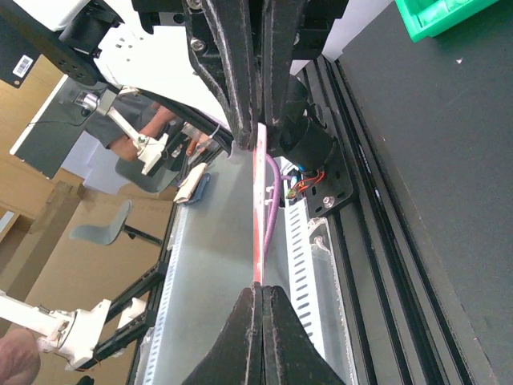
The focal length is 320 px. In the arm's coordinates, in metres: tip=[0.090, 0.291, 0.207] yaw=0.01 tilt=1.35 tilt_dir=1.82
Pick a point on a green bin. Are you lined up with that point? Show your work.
Green bin: pixel (428, 18)
Where the gripper would land if it went straight down: below the image
Offset right in the image ≈ 0.120 m
Offset up in the image ≈ 0.363 m
Image right, in the arm's axes = (cos(yaw), sin(yaw)) = (cos(0.01), sin(0.01)) = (1.000, 0.010)
Image up, in the arm's axes = (-sin(yaw), cos(yaw)) = (-0.010, 1.000)
Move = offset right · image right + offset up · image up = 0.120 · (1.000, 0.010) + 0.363 · (-0.010, 1.000) = (0.116, 0.364) m
New position = tip + move = (0.090, 0.291) + (0.116, 0.364) = (0.206, 0.655) m
Distance to move = √(0.116² + 0.364²) = 0.382 m
Lined up (within 0.02 m)? 0.382 ≥ 0.02, so no
